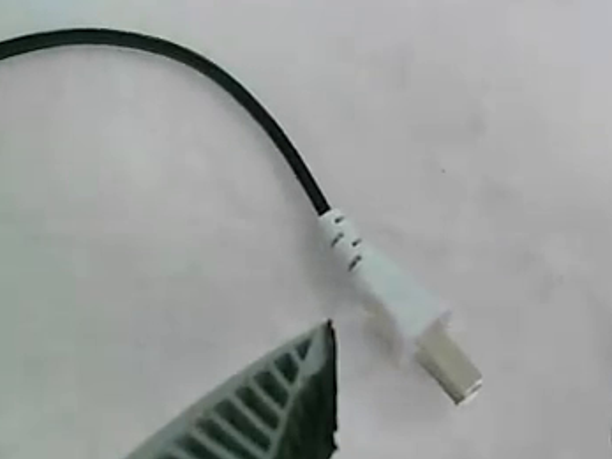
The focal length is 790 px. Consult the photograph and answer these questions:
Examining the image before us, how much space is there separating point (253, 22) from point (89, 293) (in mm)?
80

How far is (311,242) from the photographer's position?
19.5cm

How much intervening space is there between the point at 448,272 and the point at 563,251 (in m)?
0.028

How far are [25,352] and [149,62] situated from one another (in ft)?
0.255

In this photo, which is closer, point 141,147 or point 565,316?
point 565,316

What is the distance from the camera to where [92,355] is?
7.83 inches

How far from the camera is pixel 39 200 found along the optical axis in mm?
208

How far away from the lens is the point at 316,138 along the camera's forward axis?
0.199 m

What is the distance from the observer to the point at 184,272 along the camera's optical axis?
0.199 m

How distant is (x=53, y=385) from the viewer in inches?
7.84

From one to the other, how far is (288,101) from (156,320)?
2.47 inches

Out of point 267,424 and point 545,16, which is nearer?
point 267,424

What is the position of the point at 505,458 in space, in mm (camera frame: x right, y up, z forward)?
(45, -52, 180)

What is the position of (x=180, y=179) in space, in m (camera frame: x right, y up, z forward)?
(-0.031, 0.013, 0.203)

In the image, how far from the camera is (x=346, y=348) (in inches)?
7.45

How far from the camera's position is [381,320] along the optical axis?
17.7 cm

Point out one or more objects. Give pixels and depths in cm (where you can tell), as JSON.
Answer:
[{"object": "white table", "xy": [85, 276], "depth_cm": 20.2}, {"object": "thin black cord", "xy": [401, 309]}]

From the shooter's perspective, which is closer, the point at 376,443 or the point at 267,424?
the point at 267,424
